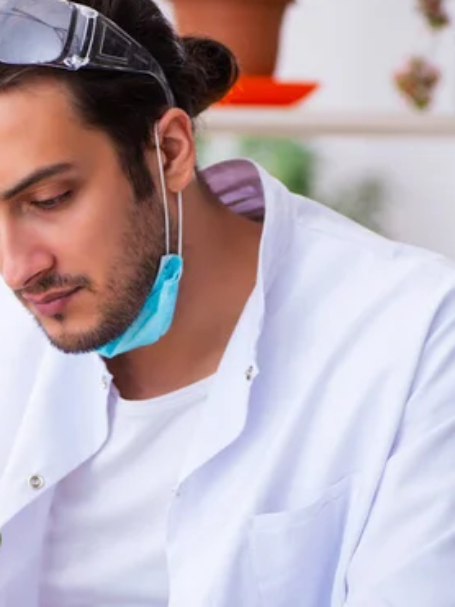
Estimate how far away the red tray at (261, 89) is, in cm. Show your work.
Edges: (216, 104), (318, 84)
Actual size: about 16.9 cm
Size in the image = sqrt((318 - 216)^2 + (104 - 84)^2) = 104 px
Focal length: about 1490 px
Distance from the camera = focal length * actual size / size in the image = 1490 * 16.9 / 104 = 242.1 cm
